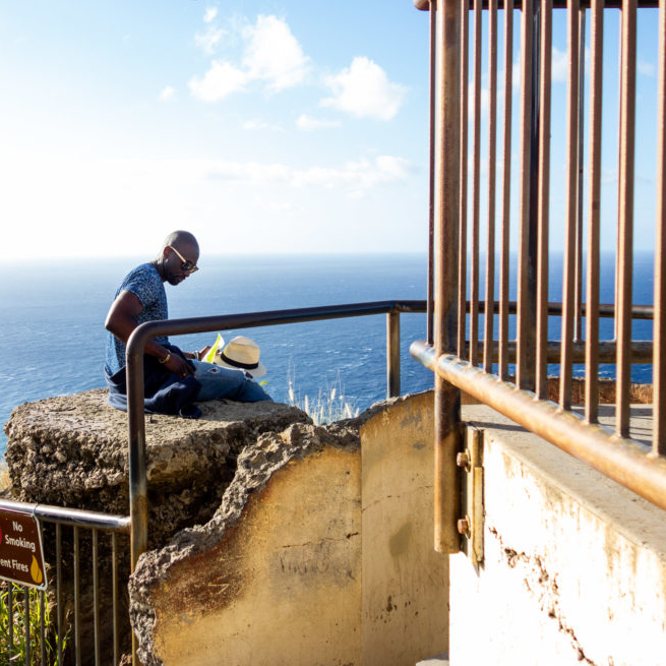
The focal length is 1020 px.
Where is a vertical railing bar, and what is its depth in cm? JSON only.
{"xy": [449, 258], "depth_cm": 240.5}
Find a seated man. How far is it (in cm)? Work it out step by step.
Location: (162, 355)
Endpoints: (141, 265), (191, 415)
Span in the image = sqrt((191 - 141)**2 + (415 - 265)**2) = 158 px
Real span ~ 63.8 cm
Distance from the camera = focal length * real span / span in the image = 1020 * 63.8 / 158 = 411.9 cm
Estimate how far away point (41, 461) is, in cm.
392.2
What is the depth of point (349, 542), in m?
3.102
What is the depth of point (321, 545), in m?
3.077
